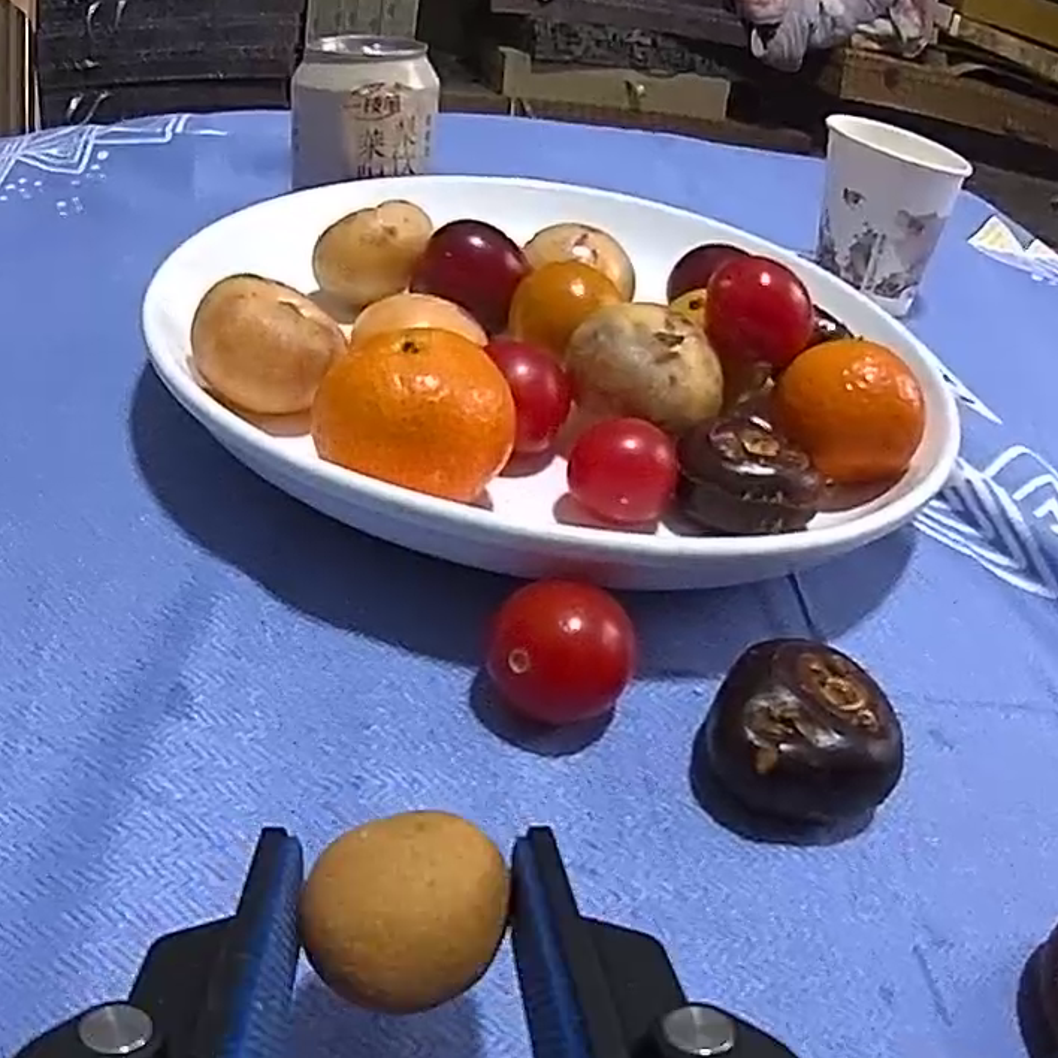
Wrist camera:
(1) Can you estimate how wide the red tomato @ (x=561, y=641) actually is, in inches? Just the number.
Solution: 1.2
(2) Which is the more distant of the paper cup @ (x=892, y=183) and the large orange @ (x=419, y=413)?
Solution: paper cup
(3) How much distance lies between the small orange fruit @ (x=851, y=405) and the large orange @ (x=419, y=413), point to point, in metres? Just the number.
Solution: 0.120
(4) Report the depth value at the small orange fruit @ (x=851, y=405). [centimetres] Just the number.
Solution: 22.2
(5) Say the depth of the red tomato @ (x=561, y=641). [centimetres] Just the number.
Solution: 17.8
